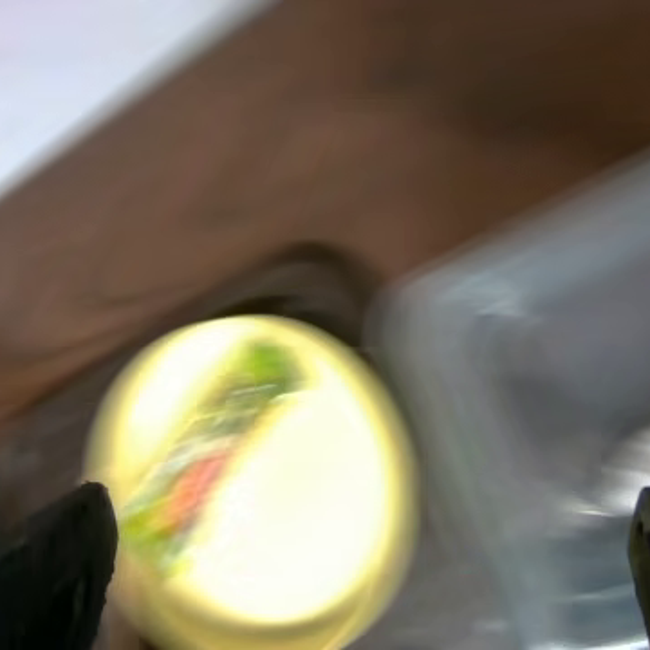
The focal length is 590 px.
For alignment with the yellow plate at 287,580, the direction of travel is left.
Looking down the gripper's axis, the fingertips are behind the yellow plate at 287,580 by 157 millimeters.
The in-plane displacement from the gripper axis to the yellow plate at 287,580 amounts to 43 millimeters left and 187 millimeters down.
